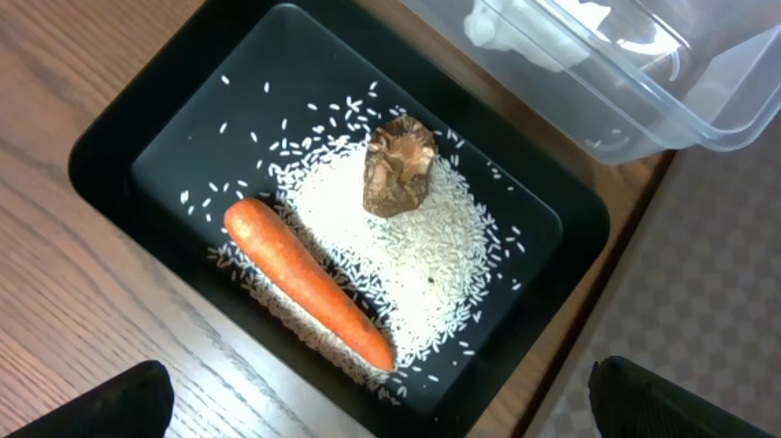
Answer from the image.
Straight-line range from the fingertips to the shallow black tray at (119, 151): 252 mm.
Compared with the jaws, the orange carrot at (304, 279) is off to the left.
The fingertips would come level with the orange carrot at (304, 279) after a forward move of 148 mm.
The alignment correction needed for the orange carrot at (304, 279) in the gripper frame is 45 mm left and 70 mm down.
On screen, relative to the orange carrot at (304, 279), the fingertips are lower.
